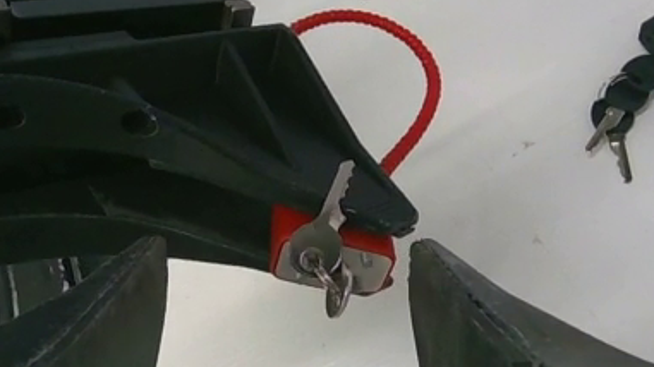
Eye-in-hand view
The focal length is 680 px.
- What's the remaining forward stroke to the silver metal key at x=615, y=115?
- Estimated 0.182 m.
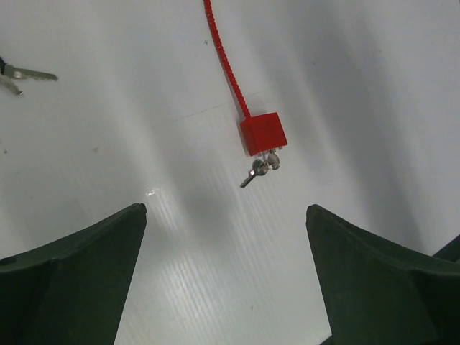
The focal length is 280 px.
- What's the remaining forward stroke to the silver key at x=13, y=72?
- Estimated 0.094 m.
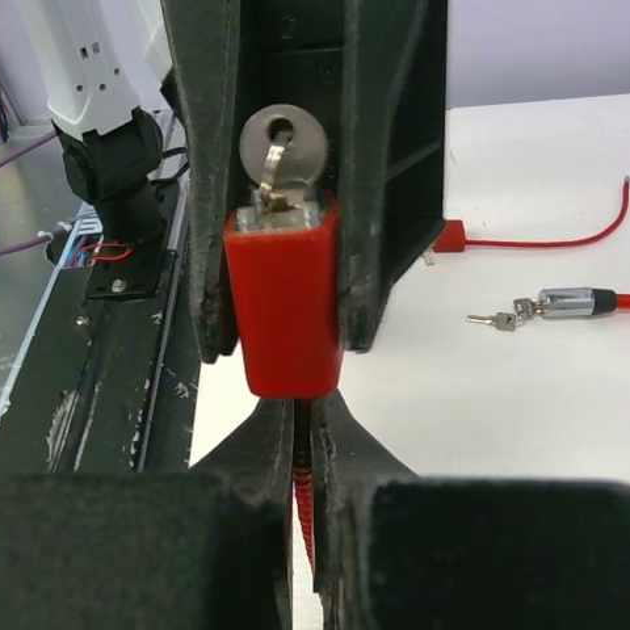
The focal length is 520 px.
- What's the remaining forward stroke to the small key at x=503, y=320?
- Estimated 0.206 m.
